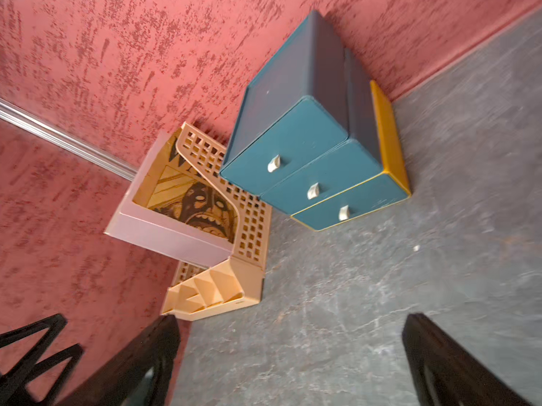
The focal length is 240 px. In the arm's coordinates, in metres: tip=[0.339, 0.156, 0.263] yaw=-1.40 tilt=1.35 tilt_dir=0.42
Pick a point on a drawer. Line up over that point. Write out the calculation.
Drawer: pixel (311, 136)
Spot straight below the gripper: (500, 395)
Error right in the picture: about -0.025 m
Error up in the picture: about 0.212 m
Picture right, in the arm's axes = (cos(yaw), sin(yaw)) = (cos(-1.40), sin(-1.40)) = (0.170, -0.985)
Picture up, in the arm's axes = (-sin(yaw), cos(yaw)) = (0.985, 0.170)
Move = error right * picture right + error up * picture up = -0.025 * (0.170, -0.985) + 0.212 * (0.985, 0.170) = (0.205, 0.061) m
Target = tip + move = (0.339, 0.156) + (0.205, 0.061) = (0.544, 0.217) m
Distance to move = sqrt(0.205^2 + 0.061^2) = 0.214 m
Lined up before moving (within 0.02 m)? 0.214 >= 0.02, so no
